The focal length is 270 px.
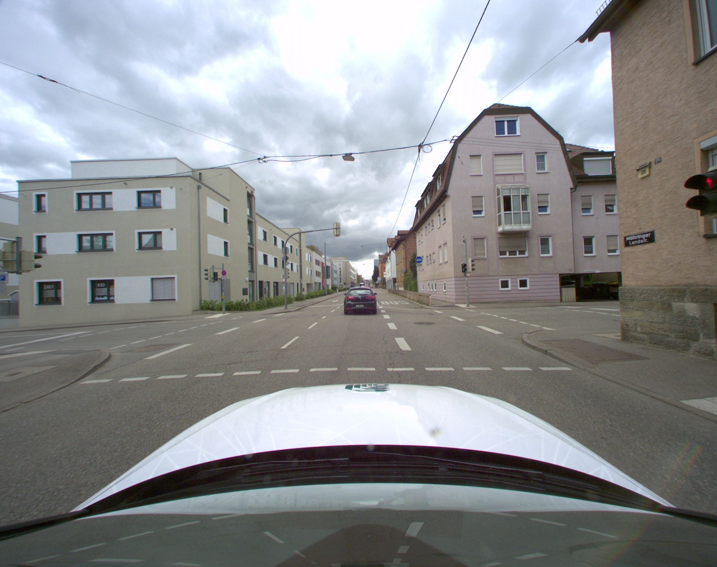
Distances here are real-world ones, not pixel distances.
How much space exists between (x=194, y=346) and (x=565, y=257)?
70.0 feet

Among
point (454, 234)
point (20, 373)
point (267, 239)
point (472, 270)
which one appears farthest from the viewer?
point (267, 239)

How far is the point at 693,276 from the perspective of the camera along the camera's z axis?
482 cm

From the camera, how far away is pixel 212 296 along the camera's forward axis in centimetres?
2124

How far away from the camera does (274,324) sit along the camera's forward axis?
11.3 meters

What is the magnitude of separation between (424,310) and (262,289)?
21.8m

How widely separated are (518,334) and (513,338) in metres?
0.53

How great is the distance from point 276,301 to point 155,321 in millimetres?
7843

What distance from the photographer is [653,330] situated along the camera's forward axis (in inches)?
215

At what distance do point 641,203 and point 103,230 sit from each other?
27297 millimetres

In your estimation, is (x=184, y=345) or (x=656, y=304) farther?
(x=184, y=345)

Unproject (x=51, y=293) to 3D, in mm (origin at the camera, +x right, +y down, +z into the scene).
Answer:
(-21908, 784, 18864)

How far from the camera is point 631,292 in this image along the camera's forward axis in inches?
232

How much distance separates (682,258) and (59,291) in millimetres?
30856

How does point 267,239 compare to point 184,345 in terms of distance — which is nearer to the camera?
point 184,345

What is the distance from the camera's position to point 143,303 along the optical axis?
60.6 feet

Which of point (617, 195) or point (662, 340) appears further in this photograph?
point (617, 195)

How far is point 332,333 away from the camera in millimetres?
8536

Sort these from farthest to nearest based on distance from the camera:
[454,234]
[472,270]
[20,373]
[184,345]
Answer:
1. [454,234]
2. [472,270]
3. [184,345]
4. [20,373]

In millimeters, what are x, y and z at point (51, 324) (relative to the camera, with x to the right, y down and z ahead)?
(-21599, 2900, 18554)

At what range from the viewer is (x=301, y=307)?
21104 mm

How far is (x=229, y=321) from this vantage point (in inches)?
526

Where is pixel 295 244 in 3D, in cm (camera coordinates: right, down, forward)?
(-1164, -635, 4603)
